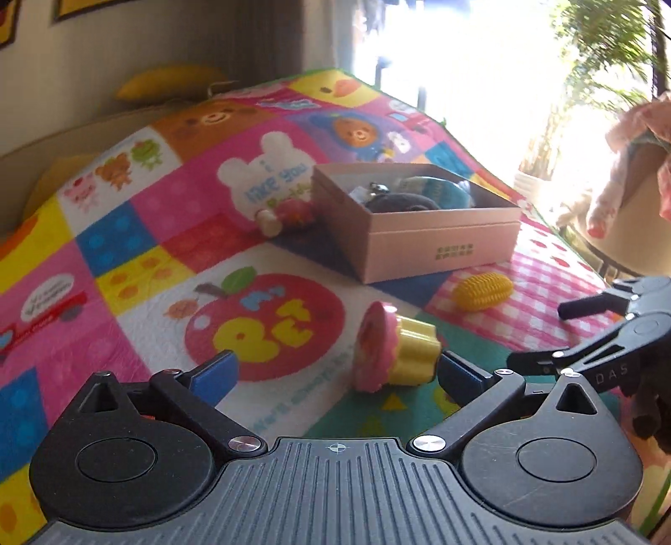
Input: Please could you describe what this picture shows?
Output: A robot gripper with open jaws faces a colourful cartoon-patterned cloth holding a pink box and a few toys, with another dark gripper at the right and a bright window behind.
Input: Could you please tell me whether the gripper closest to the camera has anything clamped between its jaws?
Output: No, its jaws are open and nothing is clamped between them.
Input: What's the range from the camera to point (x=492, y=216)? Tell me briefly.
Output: Roughly 301 millimetres.
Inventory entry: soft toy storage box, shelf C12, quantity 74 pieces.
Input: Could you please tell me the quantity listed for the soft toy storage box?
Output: The listed quantity is 74 pieces.
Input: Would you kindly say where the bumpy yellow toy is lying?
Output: On the patterned cloth, beside the box
